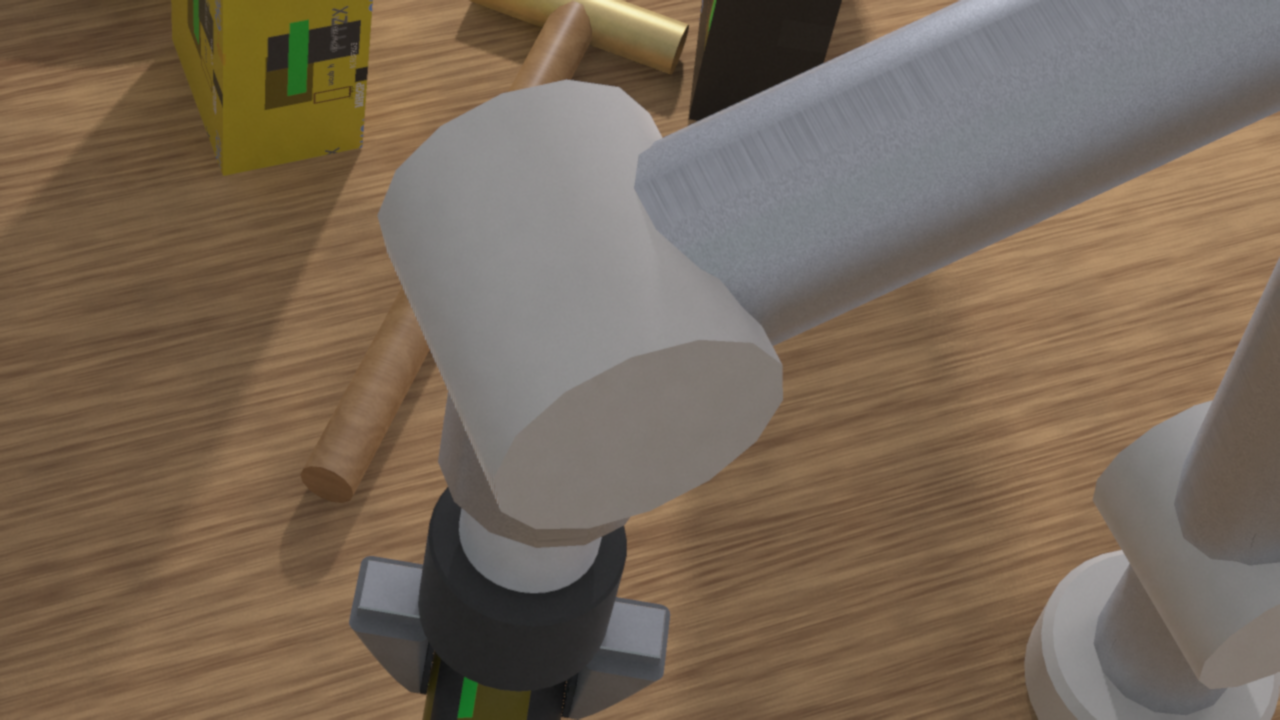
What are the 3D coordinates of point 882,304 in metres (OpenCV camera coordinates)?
(0.116, -0.027, 1.166)

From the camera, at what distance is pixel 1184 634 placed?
0.937 m

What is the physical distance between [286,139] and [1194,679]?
48.5cm

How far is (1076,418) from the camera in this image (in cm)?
114.2

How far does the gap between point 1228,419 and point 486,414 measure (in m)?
0.371

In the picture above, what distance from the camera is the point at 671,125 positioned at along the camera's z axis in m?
1.213

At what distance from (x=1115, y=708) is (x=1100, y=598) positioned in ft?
0.173

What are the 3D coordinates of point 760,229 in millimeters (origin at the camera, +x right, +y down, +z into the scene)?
(30, -32, 604)

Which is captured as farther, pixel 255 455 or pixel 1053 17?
pixel 255 455

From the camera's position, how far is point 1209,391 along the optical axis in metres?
1.163

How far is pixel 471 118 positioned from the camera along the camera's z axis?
61.9 centimetres

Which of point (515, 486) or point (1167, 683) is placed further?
point (1167, 683)

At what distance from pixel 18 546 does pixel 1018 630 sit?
43.4 cm

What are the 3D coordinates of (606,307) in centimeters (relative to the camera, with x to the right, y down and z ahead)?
(-0.8, -1.3, 58.5)

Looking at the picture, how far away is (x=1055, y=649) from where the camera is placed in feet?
3.367

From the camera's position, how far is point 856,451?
43.85 inches

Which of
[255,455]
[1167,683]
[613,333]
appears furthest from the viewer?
[255,455]

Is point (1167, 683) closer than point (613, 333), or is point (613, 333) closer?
point (613, 333)

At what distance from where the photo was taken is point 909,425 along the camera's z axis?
1.126 m

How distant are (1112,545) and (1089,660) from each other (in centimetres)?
9.2

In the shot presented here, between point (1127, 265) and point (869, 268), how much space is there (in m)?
0.614

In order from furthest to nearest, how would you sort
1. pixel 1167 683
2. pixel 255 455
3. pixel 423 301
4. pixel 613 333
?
pixel 255 455, pixel 1167 683, pixel 423 301, pixel 613 333

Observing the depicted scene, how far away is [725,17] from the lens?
1.155 metres
